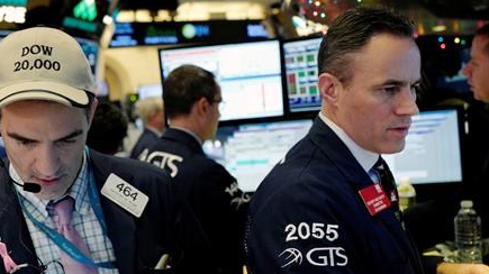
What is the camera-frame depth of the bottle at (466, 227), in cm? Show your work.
Edges: (466, 200), (469, 263)
Real size parallel to the image plane: about 15.0 cm
Apparent size = sqrt((469 - 466)^2 + (263 - 200)^2) = 63 px
Focal length: about 570 px
Distance from the camera = focal length * real size / apparent size = 570 * 15.0 / 63 = 135.7 cm
